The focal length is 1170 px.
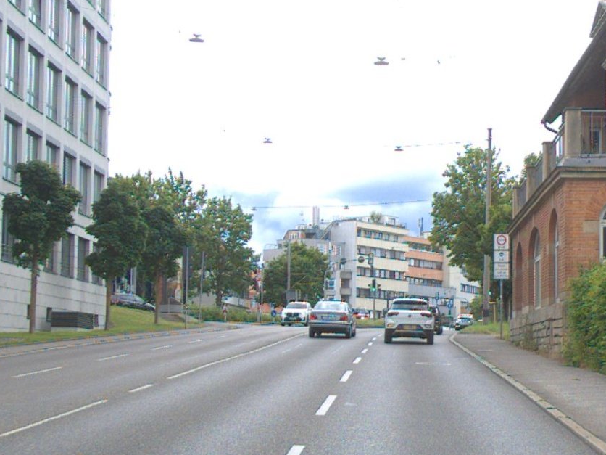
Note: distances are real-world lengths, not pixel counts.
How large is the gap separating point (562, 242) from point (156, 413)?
1635 cm

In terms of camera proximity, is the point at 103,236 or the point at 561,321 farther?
the point at 103,236

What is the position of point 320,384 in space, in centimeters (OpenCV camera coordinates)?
(30, 258, 2019)

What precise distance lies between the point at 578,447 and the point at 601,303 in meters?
11.5

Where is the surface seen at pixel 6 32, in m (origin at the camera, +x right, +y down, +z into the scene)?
(-11.64, -7.30, 48.29)

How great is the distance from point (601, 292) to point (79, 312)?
39284 millimetres

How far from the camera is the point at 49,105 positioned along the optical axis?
53.9 m

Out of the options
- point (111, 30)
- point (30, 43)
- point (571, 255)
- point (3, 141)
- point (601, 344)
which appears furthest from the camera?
point (111, 30)

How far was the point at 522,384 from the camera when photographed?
802 inches

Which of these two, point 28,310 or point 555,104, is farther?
point 28,310

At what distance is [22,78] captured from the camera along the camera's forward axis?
50.7 metres

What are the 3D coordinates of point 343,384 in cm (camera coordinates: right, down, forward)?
(72, 261, 2045)

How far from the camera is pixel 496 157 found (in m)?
78.1

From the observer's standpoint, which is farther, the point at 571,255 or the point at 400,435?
the point at 571,255

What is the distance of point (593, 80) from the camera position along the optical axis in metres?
38.1

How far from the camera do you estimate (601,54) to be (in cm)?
3291

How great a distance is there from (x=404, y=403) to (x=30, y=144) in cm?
3799

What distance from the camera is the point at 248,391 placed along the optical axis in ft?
60.7

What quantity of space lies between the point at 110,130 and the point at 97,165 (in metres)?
3.06

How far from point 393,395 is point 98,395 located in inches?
176

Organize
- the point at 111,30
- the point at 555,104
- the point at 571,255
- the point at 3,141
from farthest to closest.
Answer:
the point at 111,30
the point at 3,141
the point at 555,104
the point at 571,255

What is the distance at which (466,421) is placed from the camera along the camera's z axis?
558 inches

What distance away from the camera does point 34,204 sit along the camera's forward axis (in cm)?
4379
